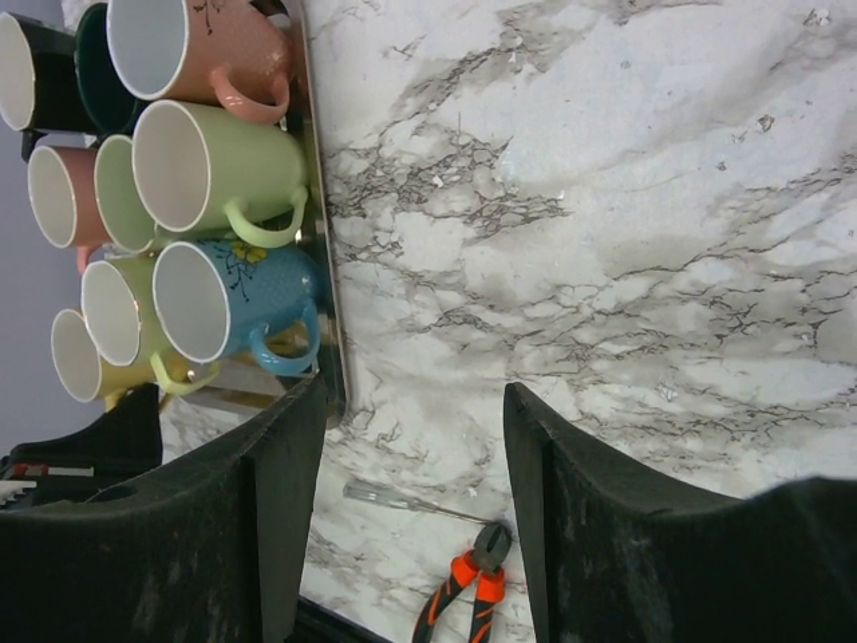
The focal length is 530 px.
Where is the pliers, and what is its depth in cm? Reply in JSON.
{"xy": [484, 561], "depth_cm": 37.3}
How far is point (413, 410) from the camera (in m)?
0.401
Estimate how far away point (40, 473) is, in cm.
36.2
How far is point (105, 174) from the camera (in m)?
0.411
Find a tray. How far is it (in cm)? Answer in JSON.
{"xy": [245, 387], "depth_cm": 50.8}
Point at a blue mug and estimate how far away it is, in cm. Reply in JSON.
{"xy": [228, 295], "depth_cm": 32.9}
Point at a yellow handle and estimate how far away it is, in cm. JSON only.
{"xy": [260, 237], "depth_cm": 33.3}
